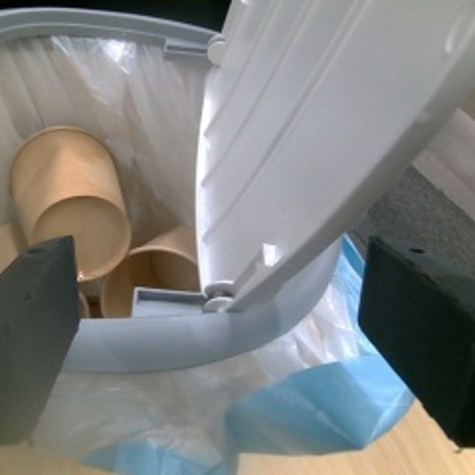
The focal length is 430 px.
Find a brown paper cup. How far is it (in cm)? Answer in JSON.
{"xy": [64, 175], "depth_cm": 23.2}
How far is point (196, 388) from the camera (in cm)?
13.2
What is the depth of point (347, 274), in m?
0.149
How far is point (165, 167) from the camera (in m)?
0.276
